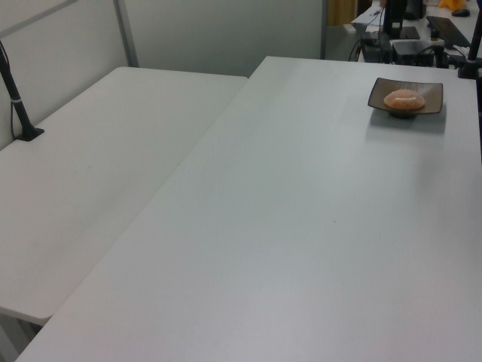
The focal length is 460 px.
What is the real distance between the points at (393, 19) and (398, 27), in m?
0.03
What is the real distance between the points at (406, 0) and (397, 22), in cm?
5.6
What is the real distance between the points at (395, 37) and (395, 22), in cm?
3.8
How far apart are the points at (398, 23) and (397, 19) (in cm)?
1.9
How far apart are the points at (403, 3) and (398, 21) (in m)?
0.04
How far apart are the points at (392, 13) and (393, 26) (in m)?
0.04
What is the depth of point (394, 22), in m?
1.06
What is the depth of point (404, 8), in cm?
105.8
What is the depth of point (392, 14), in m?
1.04
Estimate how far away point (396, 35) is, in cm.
107.6
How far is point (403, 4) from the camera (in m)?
1.03
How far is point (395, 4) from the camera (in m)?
1.03
